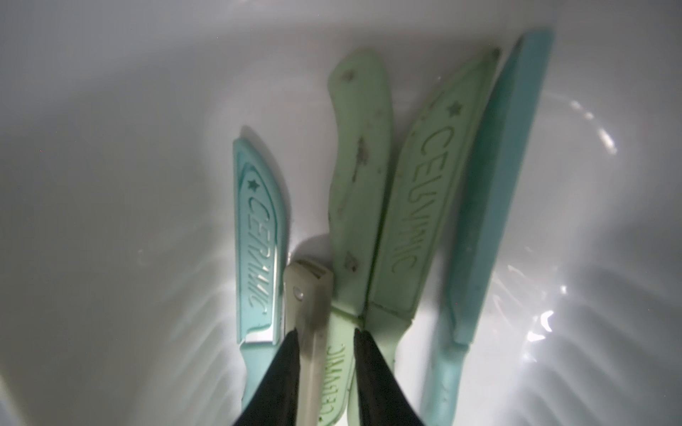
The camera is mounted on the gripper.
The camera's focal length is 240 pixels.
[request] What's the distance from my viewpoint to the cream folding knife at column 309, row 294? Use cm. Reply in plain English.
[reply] Close to 8.3 centimetres.
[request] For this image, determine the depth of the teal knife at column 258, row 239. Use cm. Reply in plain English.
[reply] Roughly 9.1 centimetres.
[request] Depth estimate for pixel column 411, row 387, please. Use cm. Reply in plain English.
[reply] I'd say 11.8 centimetres.
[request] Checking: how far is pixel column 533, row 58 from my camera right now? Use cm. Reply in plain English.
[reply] 6.2 centimetres, roughly.
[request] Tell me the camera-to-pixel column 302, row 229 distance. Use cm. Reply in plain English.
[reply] Maybe 9.5 centimetres.
